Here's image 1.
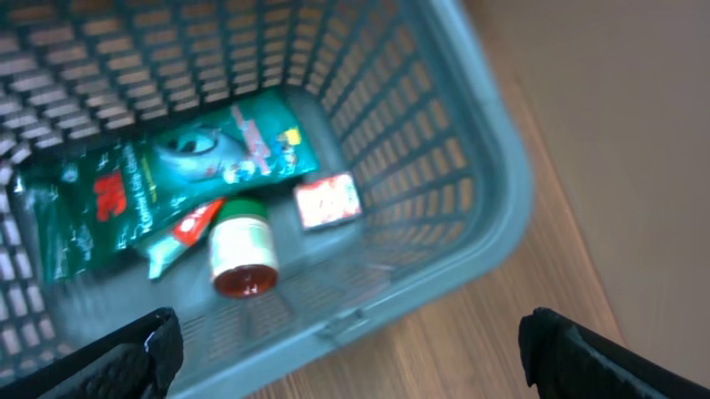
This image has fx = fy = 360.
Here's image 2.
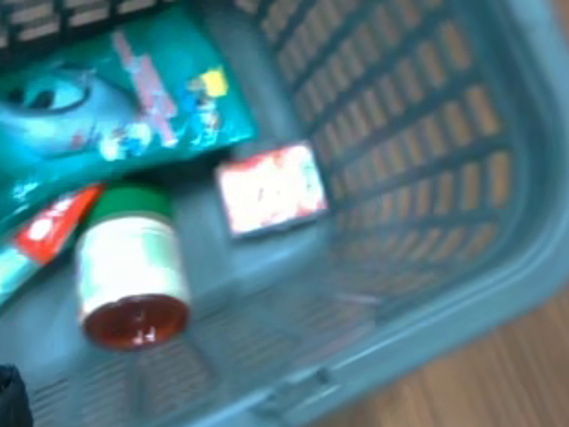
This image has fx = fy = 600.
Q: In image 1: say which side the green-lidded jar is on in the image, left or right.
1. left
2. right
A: 1
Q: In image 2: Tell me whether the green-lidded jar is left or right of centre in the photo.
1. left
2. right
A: 1
